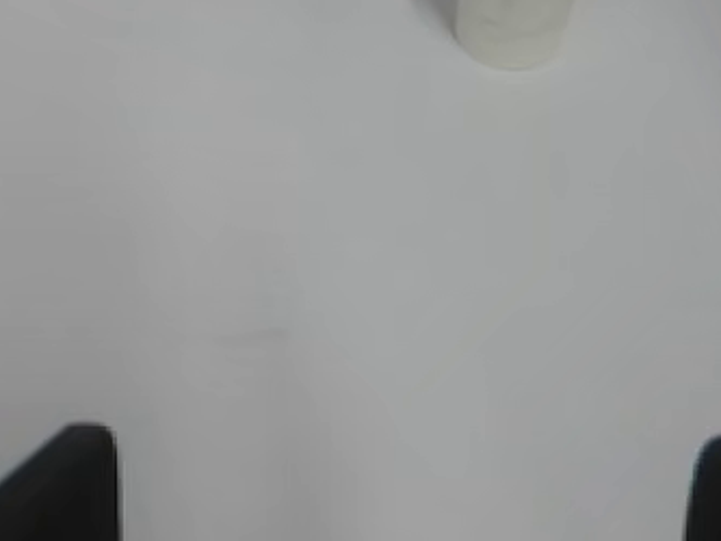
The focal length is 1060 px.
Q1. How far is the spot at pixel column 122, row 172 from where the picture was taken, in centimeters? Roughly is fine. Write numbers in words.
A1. forty-five centimetres

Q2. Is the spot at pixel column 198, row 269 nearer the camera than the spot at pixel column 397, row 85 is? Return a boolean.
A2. true

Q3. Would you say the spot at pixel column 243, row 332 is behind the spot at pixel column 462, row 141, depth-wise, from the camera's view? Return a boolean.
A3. false

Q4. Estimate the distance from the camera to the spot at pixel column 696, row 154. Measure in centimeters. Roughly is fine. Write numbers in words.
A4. forty-seven centimetres

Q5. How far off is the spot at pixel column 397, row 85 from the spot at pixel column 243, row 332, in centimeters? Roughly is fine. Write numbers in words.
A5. fifteen centimetres

